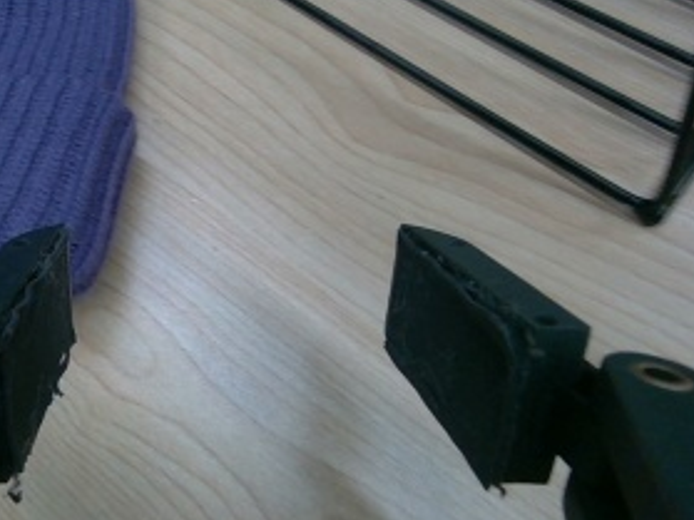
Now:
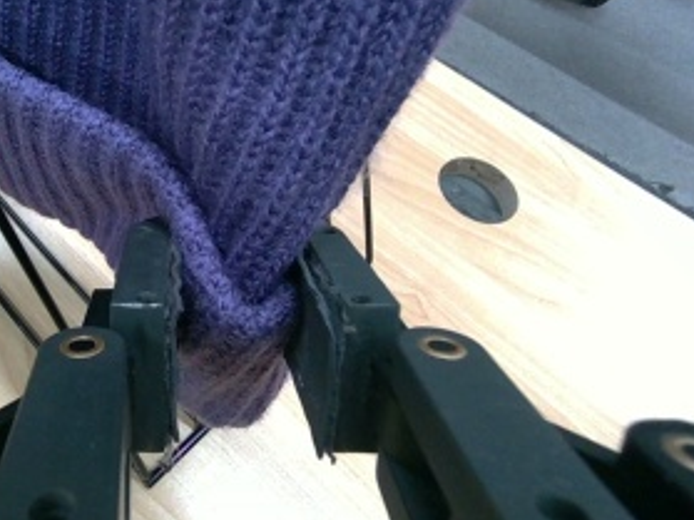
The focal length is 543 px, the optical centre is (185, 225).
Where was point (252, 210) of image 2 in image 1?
moved
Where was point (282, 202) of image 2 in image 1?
moved
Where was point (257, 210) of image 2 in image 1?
moved
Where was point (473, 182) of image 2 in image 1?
out of view
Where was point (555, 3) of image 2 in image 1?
out of view
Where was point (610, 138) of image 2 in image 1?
out of view
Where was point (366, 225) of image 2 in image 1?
out of view
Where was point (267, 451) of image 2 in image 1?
out of view
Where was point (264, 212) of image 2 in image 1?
moved
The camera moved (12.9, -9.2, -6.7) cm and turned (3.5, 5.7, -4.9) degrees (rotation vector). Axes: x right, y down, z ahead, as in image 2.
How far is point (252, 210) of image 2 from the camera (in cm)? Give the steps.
In image 1: it moved, so can't triangulate
Depth ≈ 7.7 cm
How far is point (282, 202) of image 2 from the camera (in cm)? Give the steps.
In image 1: it moved, so can't triangulate
Depth ≈ 7.5 cm
